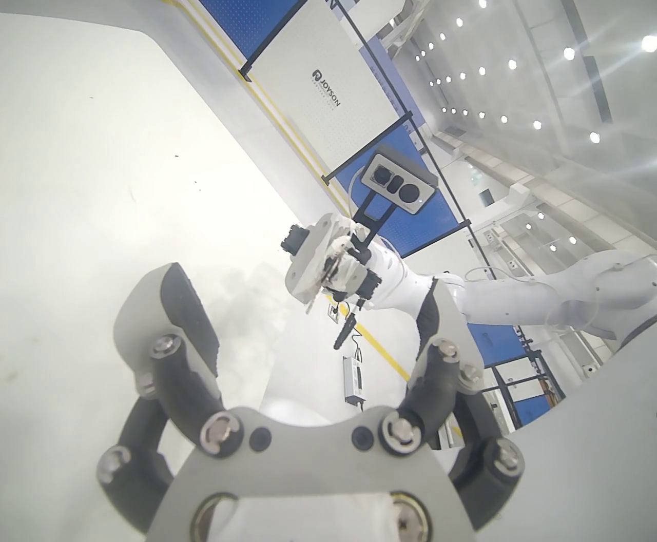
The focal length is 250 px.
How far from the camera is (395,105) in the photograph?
255.6 cm

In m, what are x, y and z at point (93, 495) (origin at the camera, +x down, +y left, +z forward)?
(0.175, 0.176, 0.169)

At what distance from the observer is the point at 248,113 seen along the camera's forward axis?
2325mm

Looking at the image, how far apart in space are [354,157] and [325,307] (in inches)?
78.24

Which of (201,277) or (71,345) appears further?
(201,277)

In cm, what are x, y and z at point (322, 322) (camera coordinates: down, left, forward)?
(35.2, -2.5, 167.7)

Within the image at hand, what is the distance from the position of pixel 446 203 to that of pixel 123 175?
132.53 inches

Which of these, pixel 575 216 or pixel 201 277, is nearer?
pixel 201 277

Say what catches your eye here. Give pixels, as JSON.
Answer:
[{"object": "key", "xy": [308, 310]}]

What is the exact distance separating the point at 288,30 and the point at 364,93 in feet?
3.124

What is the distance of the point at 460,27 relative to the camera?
17.654 feet

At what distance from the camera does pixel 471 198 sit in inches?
242.67

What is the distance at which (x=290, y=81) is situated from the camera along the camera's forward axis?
2.548 metres

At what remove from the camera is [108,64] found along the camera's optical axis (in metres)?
0.355

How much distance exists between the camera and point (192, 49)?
199.2cm

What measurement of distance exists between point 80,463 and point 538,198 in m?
7.370

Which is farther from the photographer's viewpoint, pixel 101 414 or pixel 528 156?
pixel 528 156

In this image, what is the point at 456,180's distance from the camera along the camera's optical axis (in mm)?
6436
